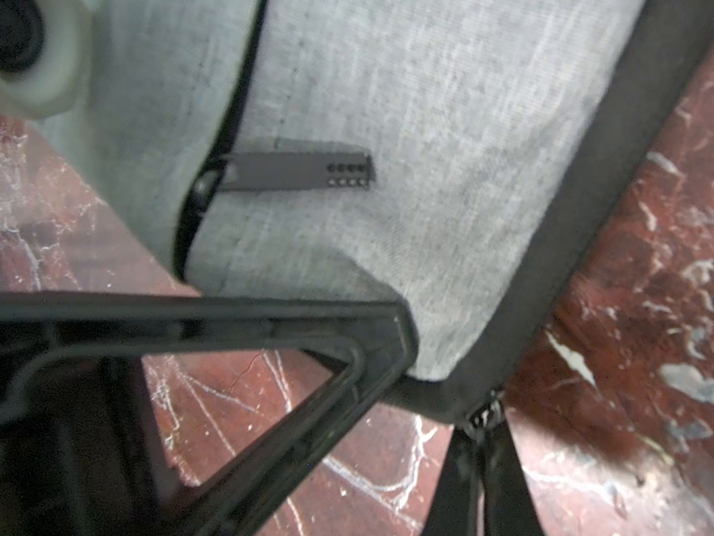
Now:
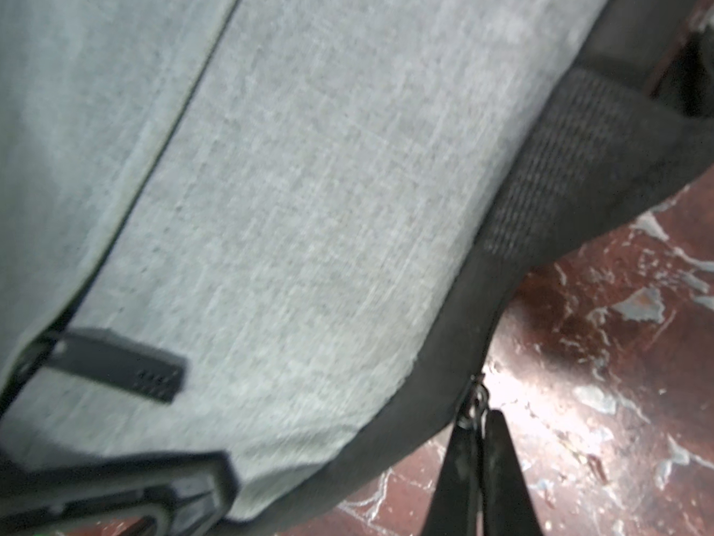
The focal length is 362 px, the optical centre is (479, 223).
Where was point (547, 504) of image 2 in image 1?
[616, 513]
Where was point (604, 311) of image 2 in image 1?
[708, 266]
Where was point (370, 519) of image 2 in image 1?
[398, 507]
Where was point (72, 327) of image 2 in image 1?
moved
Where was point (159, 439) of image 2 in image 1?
moved
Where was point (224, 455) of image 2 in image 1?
moved
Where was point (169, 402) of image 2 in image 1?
moved
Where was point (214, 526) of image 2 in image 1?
moved
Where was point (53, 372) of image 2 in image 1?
moved
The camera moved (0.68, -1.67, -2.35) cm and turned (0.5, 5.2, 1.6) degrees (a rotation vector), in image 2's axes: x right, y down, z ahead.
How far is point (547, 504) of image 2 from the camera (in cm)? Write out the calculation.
Same point in image 1: (616, 513)
Lens distortion: small, but non-square pixels can throw off triangulation
Depth by eye ≈ 12.3 cm
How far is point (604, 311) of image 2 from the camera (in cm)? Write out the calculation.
Same point in image 1: (708, 266)
Lens distortion: small
Corrected for the turn = (708, 266) rotated by (-0.5, -5.2, -1.6) degrees = (666, 261)
Shift in x = 666 - 604 = 62 px
Pixels from centre = 666 - 479 = 187 px
Depth = (focal length * move right - pixels from centre * move ahead) / shift = (362 * 0.68 - 187 * (-2.35)) / 62 = (246.16 - (-439.45)) / 62 = 685.61 / 62 = 11.1 cm
